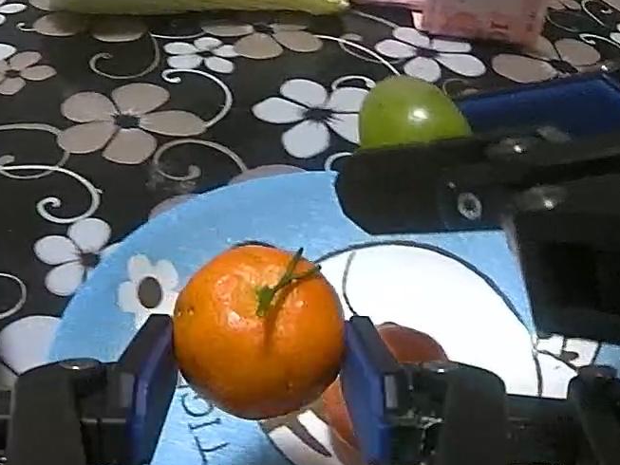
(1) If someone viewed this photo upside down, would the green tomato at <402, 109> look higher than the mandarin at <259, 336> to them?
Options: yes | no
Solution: no
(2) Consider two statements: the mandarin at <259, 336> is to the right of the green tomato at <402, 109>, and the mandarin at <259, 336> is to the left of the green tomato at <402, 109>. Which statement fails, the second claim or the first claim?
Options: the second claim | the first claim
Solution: the first claim
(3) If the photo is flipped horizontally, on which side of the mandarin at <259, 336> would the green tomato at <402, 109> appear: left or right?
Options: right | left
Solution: left
